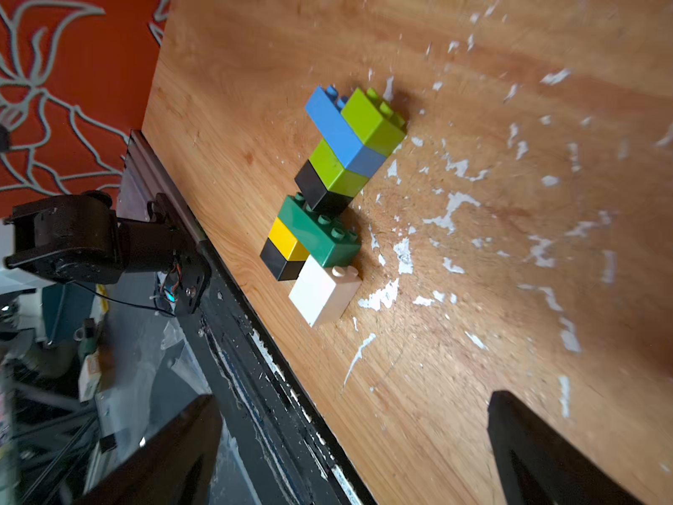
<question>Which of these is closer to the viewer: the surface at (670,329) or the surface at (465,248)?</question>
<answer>surface at (670,329)</answer>
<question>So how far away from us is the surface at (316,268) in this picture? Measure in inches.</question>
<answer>8.1</answer>
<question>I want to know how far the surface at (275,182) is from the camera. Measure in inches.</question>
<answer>11.4</answer>
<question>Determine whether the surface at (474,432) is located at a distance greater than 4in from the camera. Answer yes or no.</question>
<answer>Yes.</answer>
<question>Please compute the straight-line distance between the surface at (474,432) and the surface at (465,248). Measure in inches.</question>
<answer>4.0</answer>
